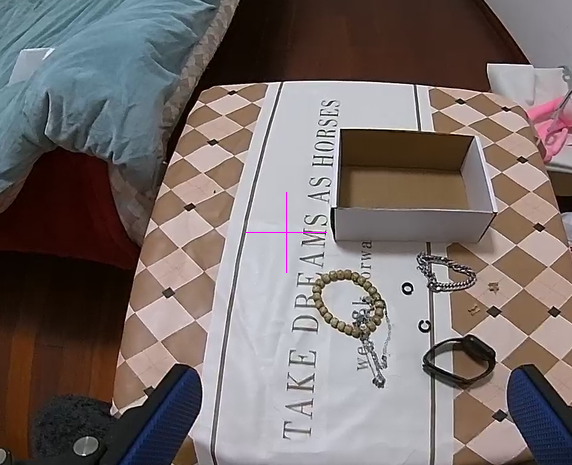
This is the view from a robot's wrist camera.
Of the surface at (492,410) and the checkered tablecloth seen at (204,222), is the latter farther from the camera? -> Yep
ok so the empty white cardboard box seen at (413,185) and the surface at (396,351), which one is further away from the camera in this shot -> The empty white cardboard box seen at (413,185)
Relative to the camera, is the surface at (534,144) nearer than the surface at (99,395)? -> Yep
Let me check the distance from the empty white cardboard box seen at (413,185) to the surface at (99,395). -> About 89.4 cm
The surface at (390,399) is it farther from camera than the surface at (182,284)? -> Nope
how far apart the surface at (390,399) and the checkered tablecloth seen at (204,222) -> About 31.3 cm
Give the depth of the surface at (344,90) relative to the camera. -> About 58.7 cm
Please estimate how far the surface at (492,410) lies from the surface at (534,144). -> About 41.8 cm
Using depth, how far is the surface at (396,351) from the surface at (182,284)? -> About 26.1 cm
